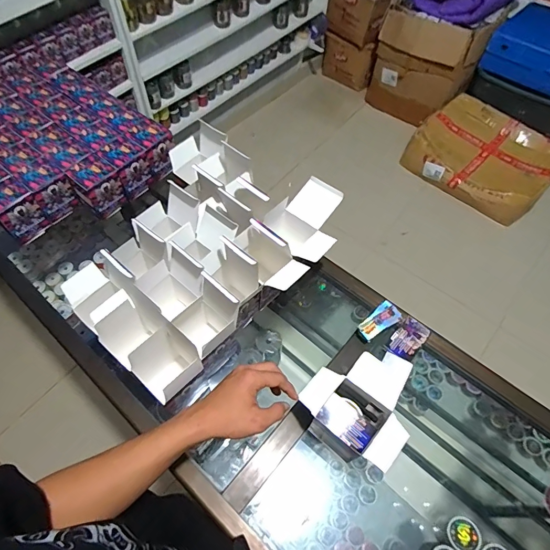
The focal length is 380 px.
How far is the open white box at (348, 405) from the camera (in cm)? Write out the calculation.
Edges: (386, 352), (386, 472)
True size ≈ 17.0 cm
Size in the image = 472 − 352 = 120 px
Distance from the camera = focal length × true size / size in the image = 380 × 17.0 / 120 = 53.8 cm
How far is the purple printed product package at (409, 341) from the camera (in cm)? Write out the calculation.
Edges: (419, 322), (396, 355)
True size ≈ 6.6 cm
Size in the image = √((419 − 396)² + (355 − 322)²) = 40 px
Distance from the camera = focal length × true size / size in the image = 380 × 6.6 / 40 = 62.7 cm
